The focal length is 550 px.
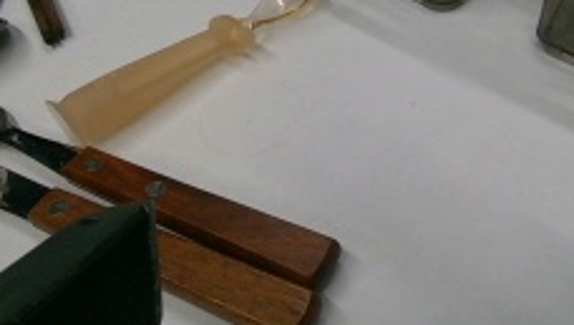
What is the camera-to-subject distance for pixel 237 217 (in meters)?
0.16

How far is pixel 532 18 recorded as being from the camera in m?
0.22

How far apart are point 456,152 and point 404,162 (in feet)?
0.06

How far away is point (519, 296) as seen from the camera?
0.457 ft

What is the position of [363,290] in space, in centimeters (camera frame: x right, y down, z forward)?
(2.2, 3.6, 14.9)

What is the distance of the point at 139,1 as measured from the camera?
27.0 centimetres

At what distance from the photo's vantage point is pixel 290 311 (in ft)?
0.46

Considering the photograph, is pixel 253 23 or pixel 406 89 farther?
pixel 253 23

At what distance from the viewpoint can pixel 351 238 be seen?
0.16 meters

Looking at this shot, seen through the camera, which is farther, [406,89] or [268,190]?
[406,89]

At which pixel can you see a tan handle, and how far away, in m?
(159, 69), 0.217 m

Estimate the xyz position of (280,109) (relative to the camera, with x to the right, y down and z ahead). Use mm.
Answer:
(-2, -19, 204)

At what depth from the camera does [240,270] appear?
14.9cm

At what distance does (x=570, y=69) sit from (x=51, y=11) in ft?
0.75

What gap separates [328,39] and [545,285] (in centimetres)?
13.3

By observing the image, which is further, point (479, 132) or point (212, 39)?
point (212, 39)

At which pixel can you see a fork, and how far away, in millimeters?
[139, 185], 177 millimeters

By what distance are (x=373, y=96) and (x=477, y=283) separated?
83 millimetres

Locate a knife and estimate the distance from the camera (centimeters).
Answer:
[185, 268], 15.3 centimeters

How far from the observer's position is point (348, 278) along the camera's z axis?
153 mm
